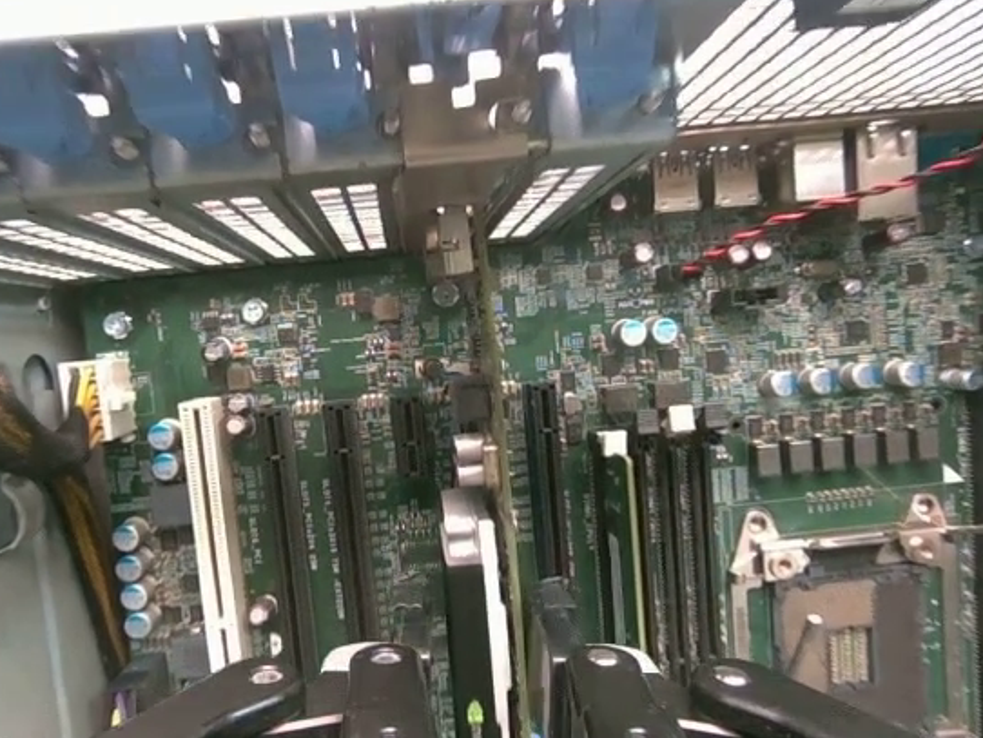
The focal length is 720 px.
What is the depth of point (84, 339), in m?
0.218
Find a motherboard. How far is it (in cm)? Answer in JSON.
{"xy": [713, 436], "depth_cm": 21.2}
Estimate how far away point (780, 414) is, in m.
0.227
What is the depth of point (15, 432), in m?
0.152
